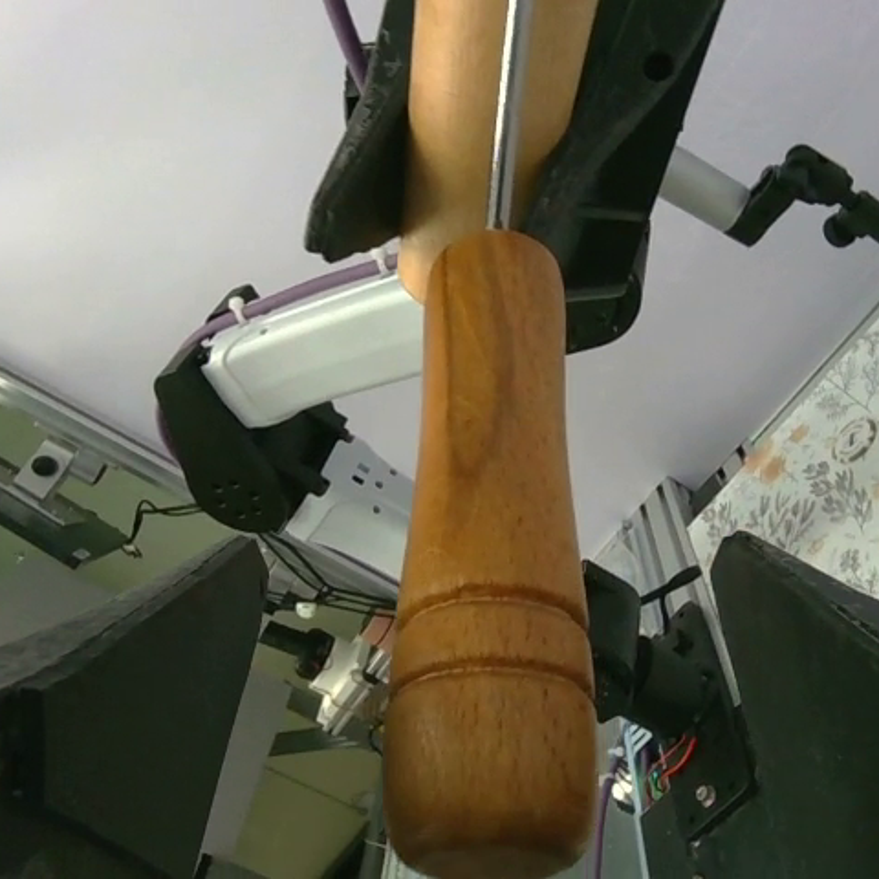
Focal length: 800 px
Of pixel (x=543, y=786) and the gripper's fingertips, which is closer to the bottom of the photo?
pixel (x=543, y=786)
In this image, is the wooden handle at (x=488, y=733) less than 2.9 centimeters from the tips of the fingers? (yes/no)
no
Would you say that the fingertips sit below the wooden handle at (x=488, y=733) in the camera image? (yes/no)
no
